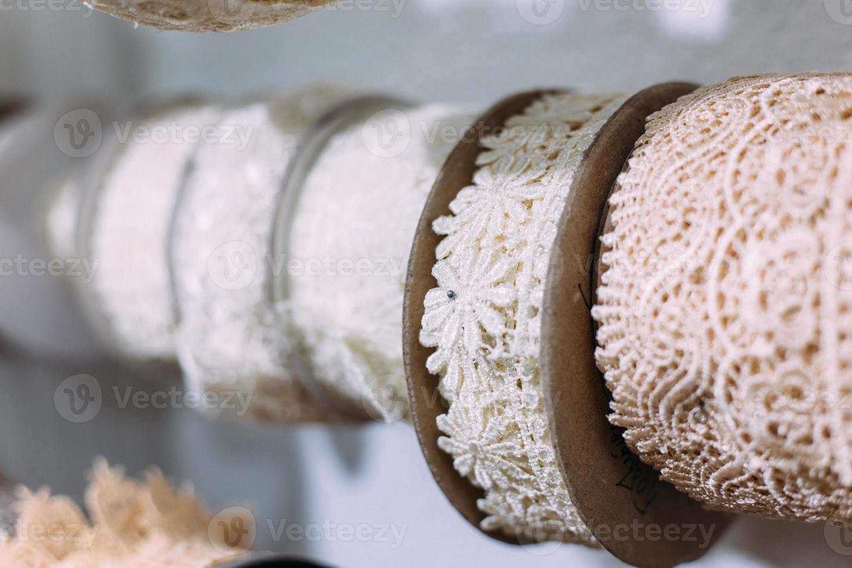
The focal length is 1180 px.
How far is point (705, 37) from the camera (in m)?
0.48
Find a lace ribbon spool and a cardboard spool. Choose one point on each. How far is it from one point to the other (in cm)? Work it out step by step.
Lace ribbon spool: at (497, 316), depth ≈ 39.0 cm
Cardboard spool: at (416, 308), depth ≈ 41.2 cm
Offset across the image ≈ 2.7 cm
Depth offset = 41.2 - 39.0 = 2.2 cm
Total distance = sqrt(offset across the image^2 + depth offset^2) = sqrt(2.7^2 + 2.2^2) = 3.5 cm
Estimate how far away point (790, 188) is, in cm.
34.5
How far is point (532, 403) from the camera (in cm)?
39.0
